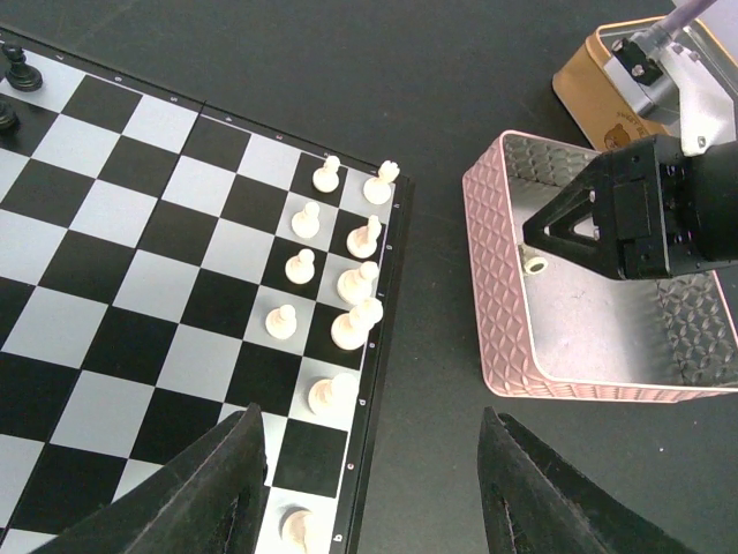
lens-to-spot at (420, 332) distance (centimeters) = 28.2
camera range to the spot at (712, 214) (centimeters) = 20.2
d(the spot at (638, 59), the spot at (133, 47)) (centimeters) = 29.9
